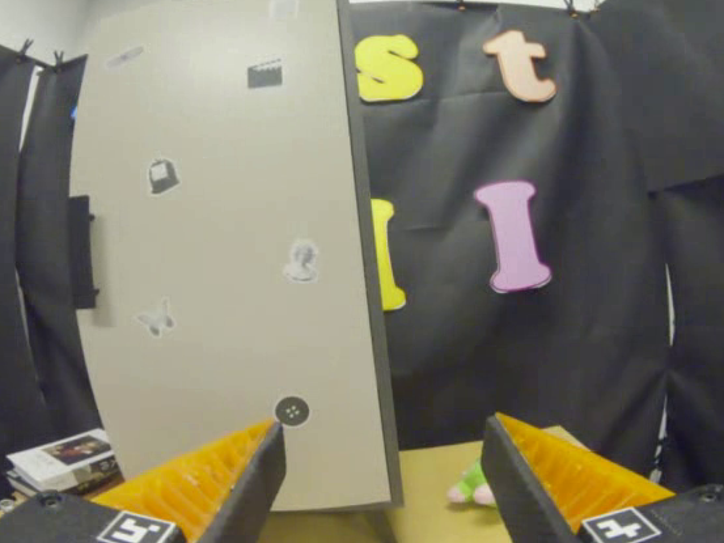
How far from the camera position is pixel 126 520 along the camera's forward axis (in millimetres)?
68

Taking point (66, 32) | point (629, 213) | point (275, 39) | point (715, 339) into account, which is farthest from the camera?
point (66, 32)

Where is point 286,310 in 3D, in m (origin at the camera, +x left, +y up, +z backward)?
(0.080, -0.047, -0.439)

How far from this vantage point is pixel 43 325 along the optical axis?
0.912m

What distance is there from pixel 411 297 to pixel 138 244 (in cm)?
70.9

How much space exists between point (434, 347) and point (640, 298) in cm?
58.6

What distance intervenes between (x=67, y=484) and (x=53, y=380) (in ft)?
1.813

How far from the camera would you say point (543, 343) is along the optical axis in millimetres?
1004

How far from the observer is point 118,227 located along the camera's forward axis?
427mm

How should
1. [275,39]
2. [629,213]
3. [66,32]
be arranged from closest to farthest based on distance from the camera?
[275,39] < [629,213] < [66,32]

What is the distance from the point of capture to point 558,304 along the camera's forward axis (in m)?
0.999

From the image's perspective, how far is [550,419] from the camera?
1.006 metres

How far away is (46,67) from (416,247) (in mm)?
1369

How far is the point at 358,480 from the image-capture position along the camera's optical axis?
0.448m

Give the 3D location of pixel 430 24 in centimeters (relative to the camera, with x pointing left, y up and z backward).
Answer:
(-20.1, 84.9, -106.0)

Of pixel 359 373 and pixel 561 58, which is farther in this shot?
pixel 561 58

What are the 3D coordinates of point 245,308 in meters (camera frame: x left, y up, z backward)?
(0.124, -0.044, -0.433)

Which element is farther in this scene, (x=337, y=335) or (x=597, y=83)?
(x=597, y=83)

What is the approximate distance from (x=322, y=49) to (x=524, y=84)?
810 millimetres

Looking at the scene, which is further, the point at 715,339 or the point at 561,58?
the point at 561,58

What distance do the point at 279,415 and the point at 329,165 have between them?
1.047 feet

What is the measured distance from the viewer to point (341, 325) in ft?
1.473

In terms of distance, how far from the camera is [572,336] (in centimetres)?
99.4
